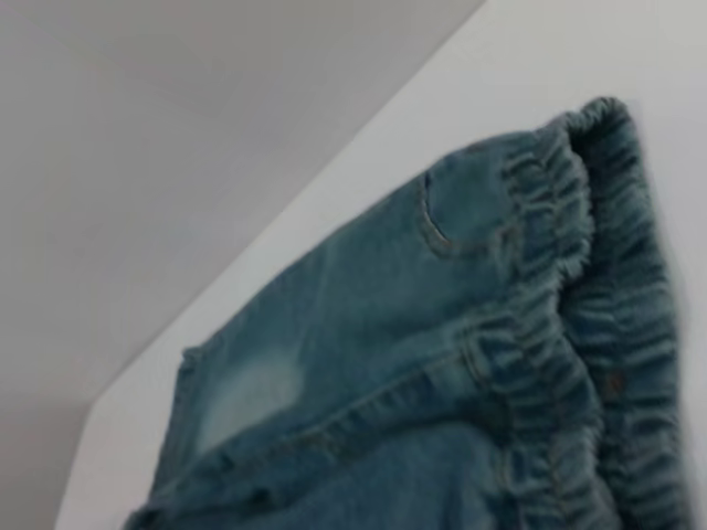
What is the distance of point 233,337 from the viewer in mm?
558

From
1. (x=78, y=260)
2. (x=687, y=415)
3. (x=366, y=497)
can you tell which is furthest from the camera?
(x=78, y=260)

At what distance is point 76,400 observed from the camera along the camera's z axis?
0.968 m

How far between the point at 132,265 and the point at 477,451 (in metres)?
0.515

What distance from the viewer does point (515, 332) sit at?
24.2cm

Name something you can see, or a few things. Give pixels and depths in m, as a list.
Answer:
- waistband (574, 332): 0.238 m

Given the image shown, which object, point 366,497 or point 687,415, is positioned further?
point 366,497

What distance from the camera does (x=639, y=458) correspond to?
0.689ft

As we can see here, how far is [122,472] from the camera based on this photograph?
0.714 meters

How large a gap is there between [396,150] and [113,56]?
0.206 m

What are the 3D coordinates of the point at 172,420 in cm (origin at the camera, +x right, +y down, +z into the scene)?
(-17.1, 14.0, 61.3)

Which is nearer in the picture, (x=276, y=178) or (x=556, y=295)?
(x=556, y=295)

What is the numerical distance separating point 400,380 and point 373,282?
11.1cm

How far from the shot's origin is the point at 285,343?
1.549ft

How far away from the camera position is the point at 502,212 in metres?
0.305

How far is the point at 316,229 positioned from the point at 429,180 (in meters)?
0.164

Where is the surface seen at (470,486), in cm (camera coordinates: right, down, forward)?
(4.0, 8.1, 24.8)

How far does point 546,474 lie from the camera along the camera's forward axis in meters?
0.220
